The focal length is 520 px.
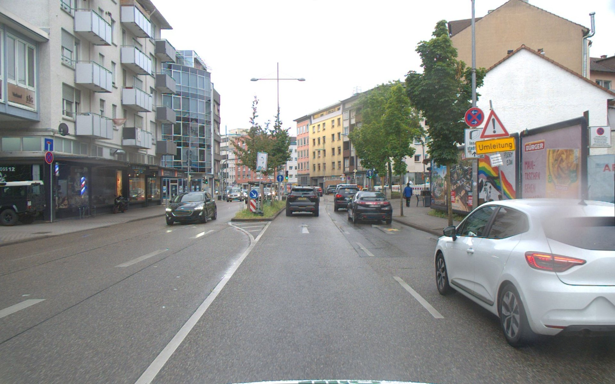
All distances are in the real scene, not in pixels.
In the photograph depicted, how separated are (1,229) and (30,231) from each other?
5.80 ft

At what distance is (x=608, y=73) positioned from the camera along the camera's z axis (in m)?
56.6

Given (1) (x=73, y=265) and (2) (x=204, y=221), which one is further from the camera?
(2) (x=204, y=221)

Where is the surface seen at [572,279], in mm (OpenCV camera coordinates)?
(2255, 750, 4489)

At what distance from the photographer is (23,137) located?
87.4ft

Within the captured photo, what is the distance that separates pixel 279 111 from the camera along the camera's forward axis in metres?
40.1

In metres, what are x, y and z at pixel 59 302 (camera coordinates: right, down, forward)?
(-3.37, 1.44, 6.89)

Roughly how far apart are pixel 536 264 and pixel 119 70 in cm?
3644

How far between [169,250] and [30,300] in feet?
18.4

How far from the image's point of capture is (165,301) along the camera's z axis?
6893 millimetres

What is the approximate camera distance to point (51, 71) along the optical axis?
26.5 meters

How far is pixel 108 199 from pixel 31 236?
54.2 feet

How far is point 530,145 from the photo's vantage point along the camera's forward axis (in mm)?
15974

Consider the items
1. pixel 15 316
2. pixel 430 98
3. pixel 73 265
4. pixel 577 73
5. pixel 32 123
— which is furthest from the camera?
pixel 577 73

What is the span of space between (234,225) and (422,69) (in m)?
9.14

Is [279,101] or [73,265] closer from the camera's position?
[73,265]

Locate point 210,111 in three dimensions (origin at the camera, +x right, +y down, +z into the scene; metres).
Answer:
(-14.89, -10.83, 75.74)

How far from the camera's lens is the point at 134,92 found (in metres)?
37.0

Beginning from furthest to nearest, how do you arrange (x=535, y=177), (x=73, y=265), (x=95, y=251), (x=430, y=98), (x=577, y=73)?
1. (x=577, y=73)
2. (x=430, y=98)
3. (x=535, y=177)
4. (x=95, y=251)
5. (x=73, y=265)

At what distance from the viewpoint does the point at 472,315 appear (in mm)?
6369

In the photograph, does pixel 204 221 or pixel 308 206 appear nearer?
pixel 204 221

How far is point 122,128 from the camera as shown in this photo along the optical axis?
37.1 m

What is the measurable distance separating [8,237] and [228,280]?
13219 mm
